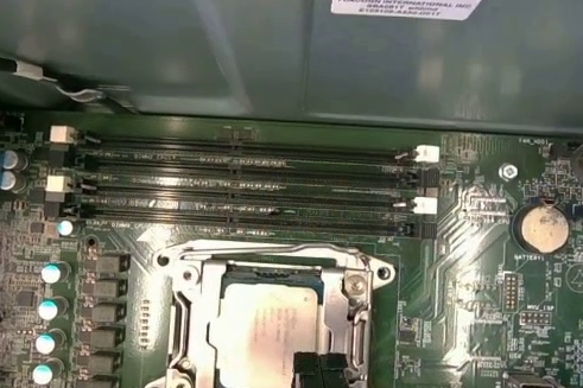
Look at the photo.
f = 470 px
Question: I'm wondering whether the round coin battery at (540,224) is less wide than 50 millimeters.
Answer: yep

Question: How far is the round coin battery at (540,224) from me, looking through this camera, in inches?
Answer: 7.7 inches

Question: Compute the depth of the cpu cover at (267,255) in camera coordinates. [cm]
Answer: 19.9 centimeters

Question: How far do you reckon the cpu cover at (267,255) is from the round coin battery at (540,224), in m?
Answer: 0.115 meters

